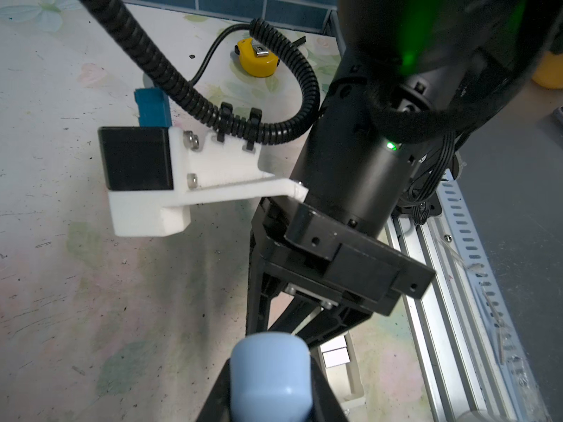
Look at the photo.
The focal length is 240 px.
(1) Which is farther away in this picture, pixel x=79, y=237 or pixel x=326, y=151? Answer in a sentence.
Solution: For pixel x=79, y=237 versus pixel x=326, y=151, the deeper object is pixel x=79, y=237.
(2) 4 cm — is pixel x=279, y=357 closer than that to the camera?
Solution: no
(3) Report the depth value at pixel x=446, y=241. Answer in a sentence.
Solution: The range from the camera to pixel x=446, y=241 is 31.1 cm.
